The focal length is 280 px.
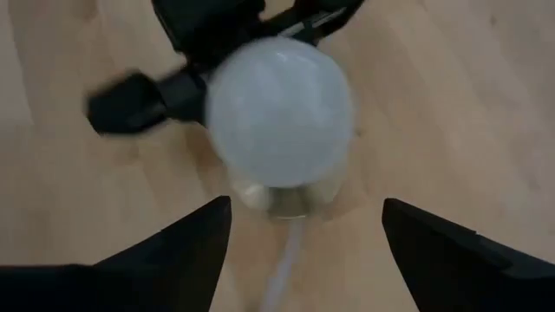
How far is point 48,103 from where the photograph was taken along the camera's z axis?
0.839ft

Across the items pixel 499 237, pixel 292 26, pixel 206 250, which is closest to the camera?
pixel 206 250

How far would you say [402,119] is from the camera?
0.816 ft

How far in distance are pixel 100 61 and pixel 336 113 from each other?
25.6 cm

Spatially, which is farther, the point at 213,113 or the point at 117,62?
the point at 117,62

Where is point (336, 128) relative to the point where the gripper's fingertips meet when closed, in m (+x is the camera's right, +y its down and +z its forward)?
(0.011, -0.030, 0.001)

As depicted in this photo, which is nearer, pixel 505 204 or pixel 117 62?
pixel 505 204

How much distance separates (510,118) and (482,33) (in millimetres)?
85

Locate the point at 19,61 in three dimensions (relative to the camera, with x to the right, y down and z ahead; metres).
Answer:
(-0.246, -0.090, 0.265)

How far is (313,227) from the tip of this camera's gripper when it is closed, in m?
0.129

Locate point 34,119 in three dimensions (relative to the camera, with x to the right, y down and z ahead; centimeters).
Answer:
(-22.2, -3.4, 25.3)

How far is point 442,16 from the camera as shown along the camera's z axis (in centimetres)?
26.9

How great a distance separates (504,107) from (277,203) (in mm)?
219

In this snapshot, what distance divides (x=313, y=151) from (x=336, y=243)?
143 millimetres

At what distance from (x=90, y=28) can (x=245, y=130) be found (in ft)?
0.860

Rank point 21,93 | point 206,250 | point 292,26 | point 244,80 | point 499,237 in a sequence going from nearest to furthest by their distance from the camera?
point 206,250
point 244,80
point 292,26
point 499,237
point 21,93

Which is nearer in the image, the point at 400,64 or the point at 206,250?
the point at 206,250

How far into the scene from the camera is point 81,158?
0.245 metres

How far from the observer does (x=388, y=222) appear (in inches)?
4.02

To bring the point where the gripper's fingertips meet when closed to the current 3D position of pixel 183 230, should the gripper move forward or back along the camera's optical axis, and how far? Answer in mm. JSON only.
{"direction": "back", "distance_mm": 34}

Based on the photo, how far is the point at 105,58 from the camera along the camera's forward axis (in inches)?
10.42

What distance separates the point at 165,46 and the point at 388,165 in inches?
9.11

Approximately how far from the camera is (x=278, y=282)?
8.77 inches

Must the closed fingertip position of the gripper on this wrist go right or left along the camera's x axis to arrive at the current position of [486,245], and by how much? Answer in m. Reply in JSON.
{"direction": "right", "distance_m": 0.039}

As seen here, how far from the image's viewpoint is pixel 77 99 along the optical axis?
257 mm

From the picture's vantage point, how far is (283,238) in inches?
9.05

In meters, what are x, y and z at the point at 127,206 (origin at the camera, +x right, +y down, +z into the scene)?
(-0.128, 0.042, 0.236)
